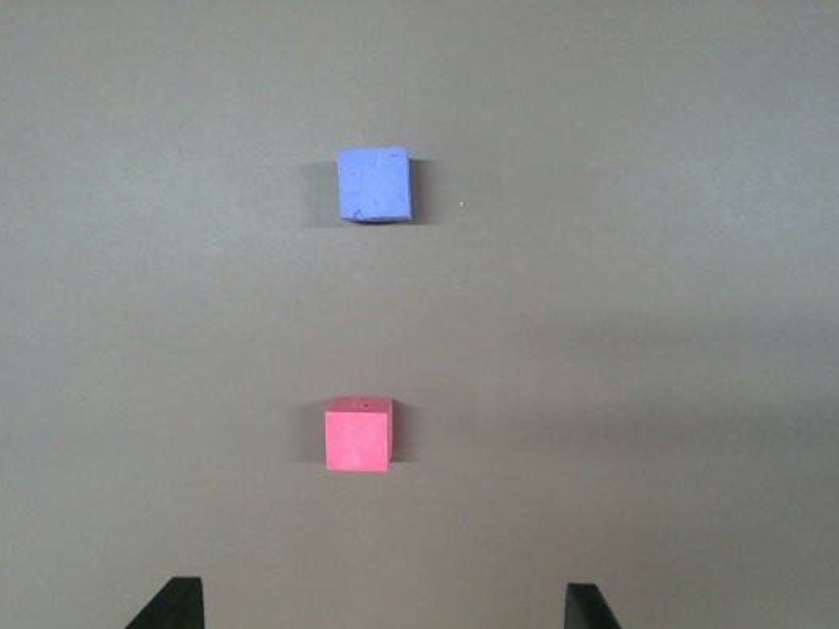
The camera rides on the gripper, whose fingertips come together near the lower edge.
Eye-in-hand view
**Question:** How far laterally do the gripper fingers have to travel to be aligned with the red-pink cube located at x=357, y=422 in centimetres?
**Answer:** Left by 5.3 centimeters

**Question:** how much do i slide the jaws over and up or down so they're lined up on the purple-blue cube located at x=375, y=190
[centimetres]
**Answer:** Left by 3.3 centimeters; up by 20.1 centimeters

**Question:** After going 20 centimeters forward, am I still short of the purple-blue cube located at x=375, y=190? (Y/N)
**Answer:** Y

